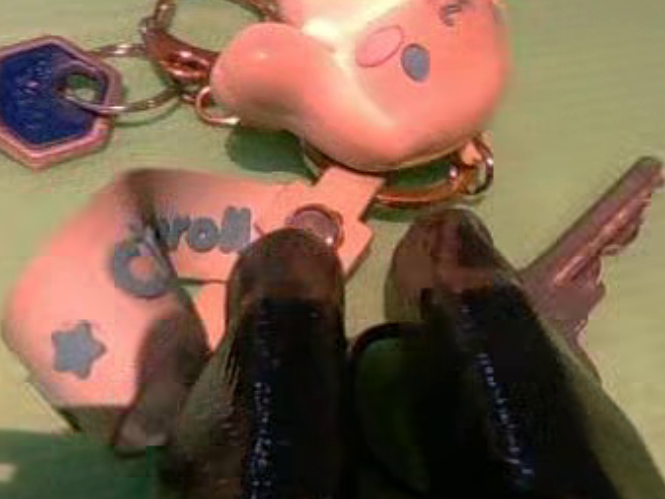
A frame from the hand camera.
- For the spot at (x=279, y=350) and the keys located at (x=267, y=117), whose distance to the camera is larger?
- the keys located at (x=267, y=117)
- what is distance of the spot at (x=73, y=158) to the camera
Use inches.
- around 4.7 inches
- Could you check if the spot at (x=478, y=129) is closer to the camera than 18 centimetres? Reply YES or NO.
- YES
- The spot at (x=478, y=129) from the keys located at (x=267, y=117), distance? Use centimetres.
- around 3.3 centimetres
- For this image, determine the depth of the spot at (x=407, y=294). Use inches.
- around 3.9 inches
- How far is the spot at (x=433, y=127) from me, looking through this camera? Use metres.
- around 0.117 metres
